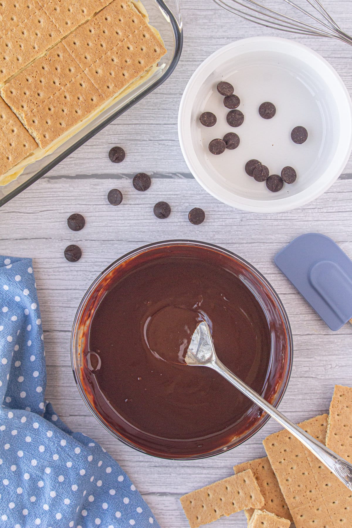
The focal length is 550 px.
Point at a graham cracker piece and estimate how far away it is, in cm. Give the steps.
Position in the image: (266, 487)
Opposite edges: (252, 460), (289, 525)
Apparent size = √((289 − 252)² + (525 − 460)²) = 75 px
Real size ≈ 5.9 cm
Distance = focal length × real size ÷ apparent size = 550 × 5.9 ÷ 75 = 43.3 cm
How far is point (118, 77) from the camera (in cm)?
39.2
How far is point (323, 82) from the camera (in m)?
0.40
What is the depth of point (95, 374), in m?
0.41
